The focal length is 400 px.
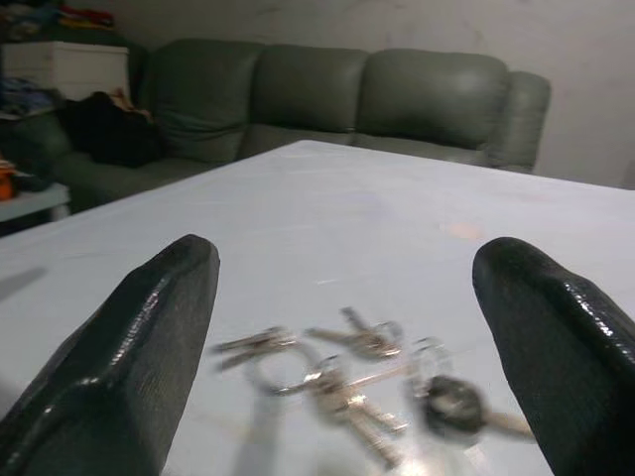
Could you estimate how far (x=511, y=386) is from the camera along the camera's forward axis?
8.7cm

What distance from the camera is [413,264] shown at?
1.284ft

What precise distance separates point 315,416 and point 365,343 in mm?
69

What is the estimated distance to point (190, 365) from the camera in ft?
0.28

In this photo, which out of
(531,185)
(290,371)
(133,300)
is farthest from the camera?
(531,185)

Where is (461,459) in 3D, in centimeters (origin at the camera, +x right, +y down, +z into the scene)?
(7.3, 11.2, 20.3)

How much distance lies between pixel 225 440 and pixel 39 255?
25.9cm

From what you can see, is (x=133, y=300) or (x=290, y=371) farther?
(x=290, y=371)

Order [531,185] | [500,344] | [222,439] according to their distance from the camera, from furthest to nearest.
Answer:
1. [531,185]
2. [222,439]
3. [500,344]

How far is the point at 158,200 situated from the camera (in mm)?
494

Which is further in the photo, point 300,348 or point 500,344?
point 300,348

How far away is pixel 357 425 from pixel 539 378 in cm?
16.0

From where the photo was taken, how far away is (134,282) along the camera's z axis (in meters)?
0.07

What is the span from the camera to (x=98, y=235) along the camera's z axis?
395 mm

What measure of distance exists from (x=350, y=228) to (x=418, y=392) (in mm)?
244

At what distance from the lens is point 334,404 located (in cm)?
22.7

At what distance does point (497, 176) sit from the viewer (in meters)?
0.85

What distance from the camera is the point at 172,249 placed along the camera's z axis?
0.285ft

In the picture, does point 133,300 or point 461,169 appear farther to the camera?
point 461,169

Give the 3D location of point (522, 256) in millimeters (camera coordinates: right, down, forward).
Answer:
(44, 4, 86)

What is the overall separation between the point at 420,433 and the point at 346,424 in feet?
0.13

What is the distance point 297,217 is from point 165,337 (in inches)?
16.15

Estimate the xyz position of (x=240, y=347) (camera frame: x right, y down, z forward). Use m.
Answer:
(-0.049, 0.072, 0.262)
